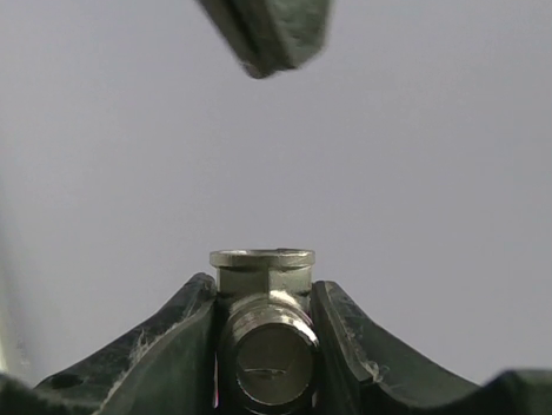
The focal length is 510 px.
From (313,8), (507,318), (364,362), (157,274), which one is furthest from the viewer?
(157,274)

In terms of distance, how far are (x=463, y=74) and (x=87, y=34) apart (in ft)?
1.639

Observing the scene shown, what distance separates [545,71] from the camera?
0.600 metres

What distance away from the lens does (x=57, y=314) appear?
2.292 feet

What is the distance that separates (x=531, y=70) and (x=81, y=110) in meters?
0.579

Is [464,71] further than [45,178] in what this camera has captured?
No

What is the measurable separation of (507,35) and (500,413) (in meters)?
0.670

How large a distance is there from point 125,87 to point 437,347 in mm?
528

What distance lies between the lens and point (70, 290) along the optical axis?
697 mm

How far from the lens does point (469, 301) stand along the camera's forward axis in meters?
0.610

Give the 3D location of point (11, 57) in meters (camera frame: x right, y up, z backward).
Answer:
(-0.373, 0.211, -0.714)

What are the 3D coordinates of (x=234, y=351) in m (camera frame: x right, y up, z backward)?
(-0.009, -0.030, -0.105)

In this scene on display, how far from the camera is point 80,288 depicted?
696mm

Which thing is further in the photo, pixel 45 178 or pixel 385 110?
pixel 45 178

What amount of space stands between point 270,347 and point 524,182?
0.580 metres

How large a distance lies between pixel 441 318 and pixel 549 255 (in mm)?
145

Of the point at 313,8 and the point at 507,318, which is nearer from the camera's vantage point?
the point at 313,8

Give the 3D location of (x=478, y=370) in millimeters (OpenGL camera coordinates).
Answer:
(245, -197, -607)

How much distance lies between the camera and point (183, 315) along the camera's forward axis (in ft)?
0.337

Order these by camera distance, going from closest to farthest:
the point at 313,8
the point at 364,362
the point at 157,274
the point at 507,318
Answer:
1. the point at 364,362
2. the point at 313,8
3. the point at 507,318
4. the point at 157,274

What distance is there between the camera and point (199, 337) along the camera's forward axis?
99 mm

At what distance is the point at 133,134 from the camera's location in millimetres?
691

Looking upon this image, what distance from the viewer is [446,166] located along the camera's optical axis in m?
0.620
